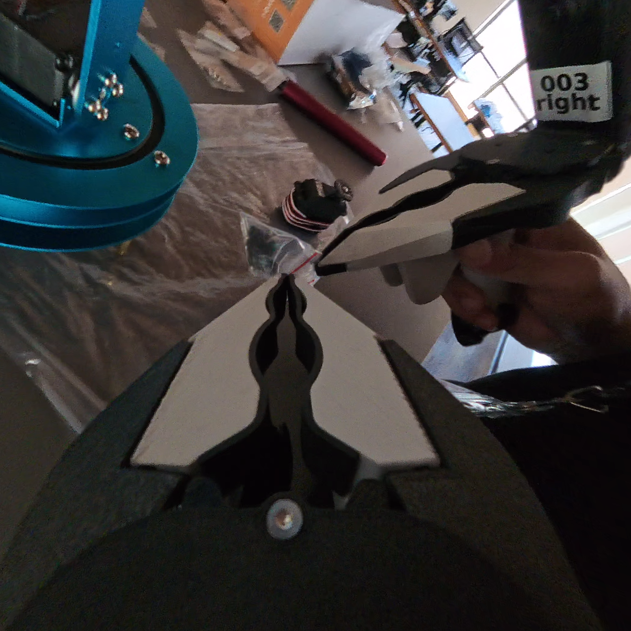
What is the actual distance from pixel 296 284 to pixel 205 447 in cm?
7.1

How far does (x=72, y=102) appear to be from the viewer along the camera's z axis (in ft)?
0.332

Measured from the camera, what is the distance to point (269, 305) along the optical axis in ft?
0.365

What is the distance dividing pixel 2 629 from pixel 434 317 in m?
0.394

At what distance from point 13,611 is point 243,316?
0.247ft

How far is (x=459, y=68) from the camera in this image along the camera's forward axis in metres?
3.602

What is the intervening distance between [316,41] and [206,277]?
0.380 metres

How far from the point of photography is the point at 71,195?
3.94 inches

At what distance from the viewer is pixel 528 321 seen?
0.746ft

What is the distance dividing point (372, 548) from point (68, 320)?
16.5 centimetres

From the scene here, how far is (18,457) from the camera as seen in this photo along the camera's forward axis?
122 millimetres

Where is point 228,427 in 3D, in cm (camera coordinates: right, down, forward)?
(-1.9, 2.4, 7.0)

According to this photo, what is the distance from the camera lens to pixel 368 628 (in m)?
0.043

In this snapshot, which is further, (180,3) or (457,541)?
(180,3)

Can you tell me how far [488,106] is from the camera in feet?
11.233

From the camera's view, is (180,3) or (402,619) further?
(180,3)

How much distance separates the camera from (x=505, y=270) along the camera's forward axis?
19.3 cm

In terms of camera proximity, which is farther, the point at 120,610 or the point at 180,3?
the point at 180,3

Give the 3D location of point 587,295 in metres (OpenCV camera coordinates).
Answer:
(0.150, -0.012, 0.196)

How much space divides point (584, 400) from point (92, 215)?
293mm

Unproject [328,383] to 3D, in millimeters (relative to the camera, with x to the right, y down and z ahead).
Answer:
(3, 17, 82)
